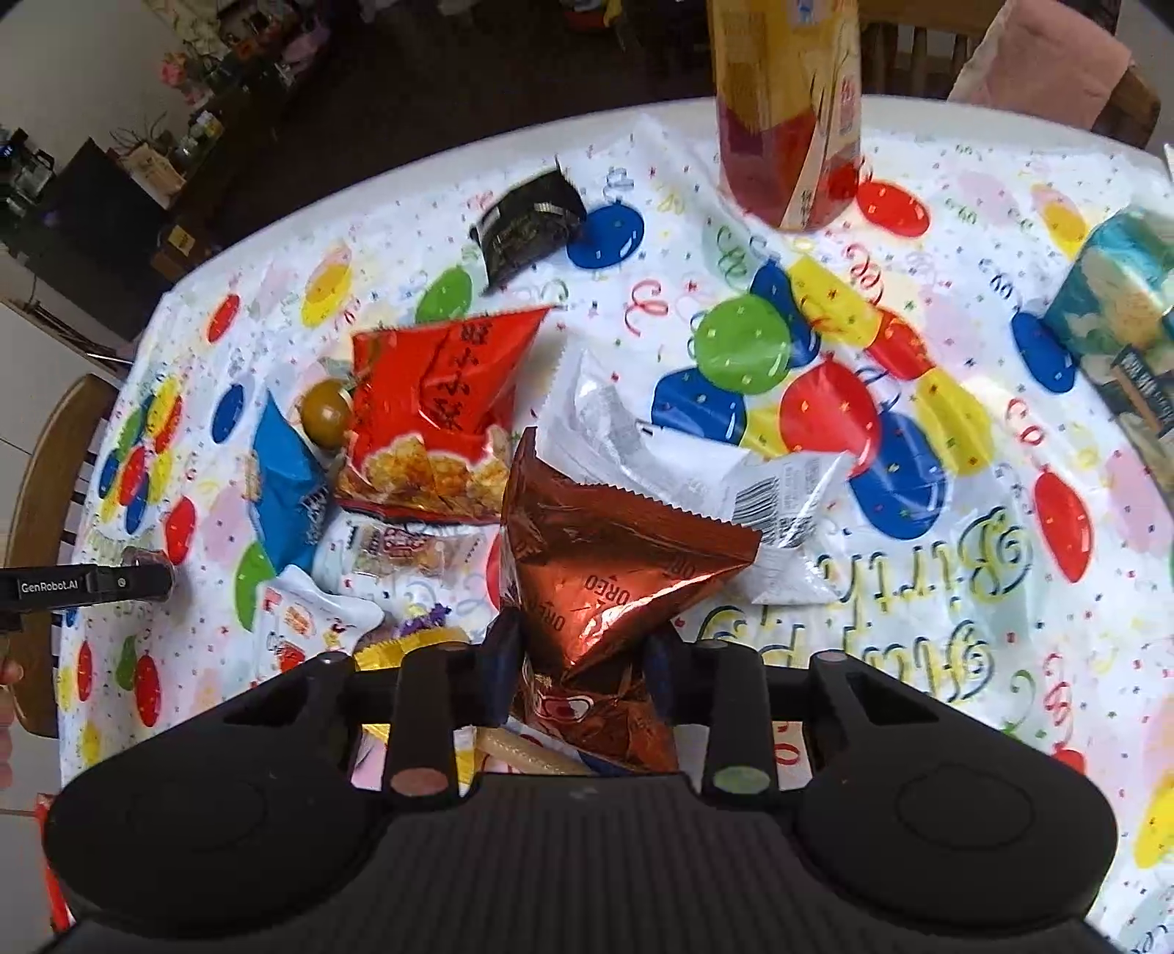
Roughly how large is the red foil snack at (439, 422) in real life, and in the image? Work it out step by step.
Real size ≈ 8.4 cm
Opposite edges: (428, 519), (451, 322)
Size in the image = sqrt((451 - 428)^2 + (519 - 322)^2) = 198 px
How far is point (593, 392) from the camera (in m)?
0.20
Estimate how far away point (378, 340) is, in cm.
23.1
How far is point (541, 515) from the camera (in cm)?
13.0
